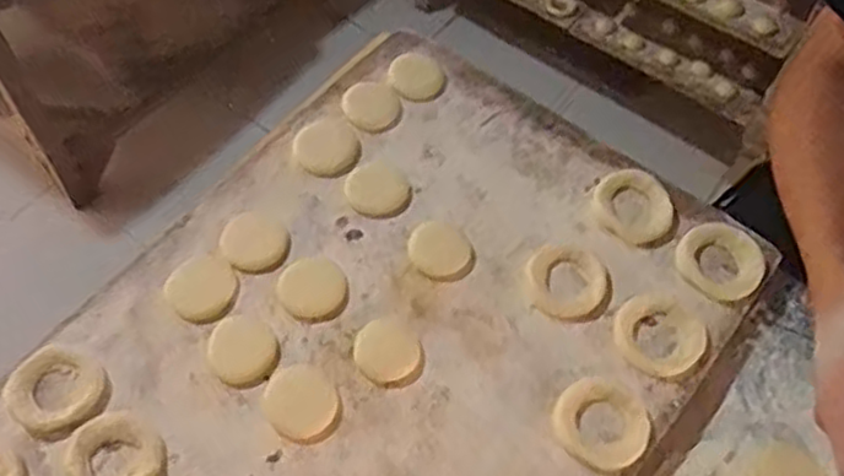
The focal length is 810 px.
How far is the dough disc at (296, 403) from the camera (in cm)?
62.2
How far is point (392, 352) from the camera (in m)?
0.636
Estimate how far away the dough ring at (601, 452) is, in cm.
60.8
